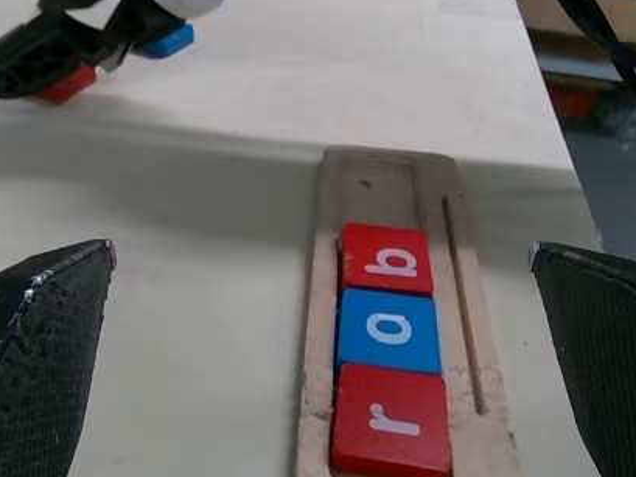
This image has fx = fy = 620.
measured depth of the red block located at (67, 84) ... 0.30 m.
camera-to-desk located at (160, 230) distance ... 0.24 m.
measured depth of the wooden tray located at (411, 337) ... 0.20 m.
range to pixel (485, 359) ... 0.20 m.
